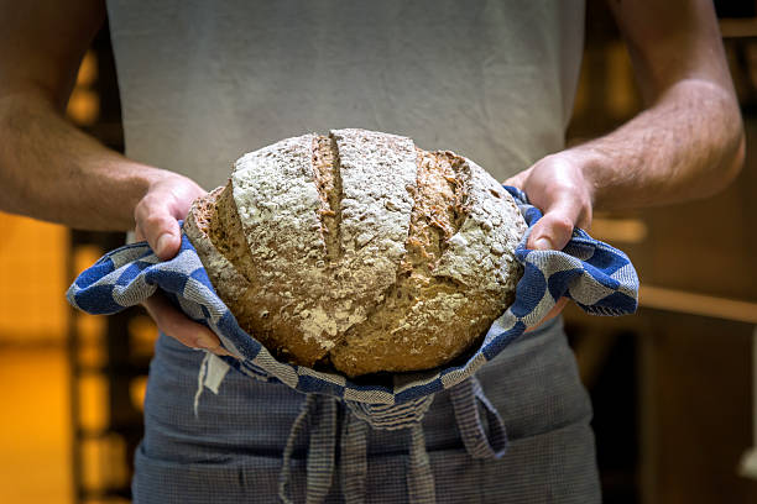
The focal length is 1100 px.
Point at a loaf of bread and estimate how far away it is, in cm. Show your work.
Location: (360, 251)
Edges: (187, 234), (521, 268)
Apparent span = √((521 - 187)² + (268 - 234)²) = 336 px
Real span ≈ 26.0 cm
Depth = focal length × real span / apparent span = 1100 × 26.0 / 336 = 85.1 cm
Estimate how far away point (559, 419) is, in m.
1.05
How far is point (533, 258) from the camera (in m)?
0.83
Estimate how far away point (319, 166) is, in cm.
89.0
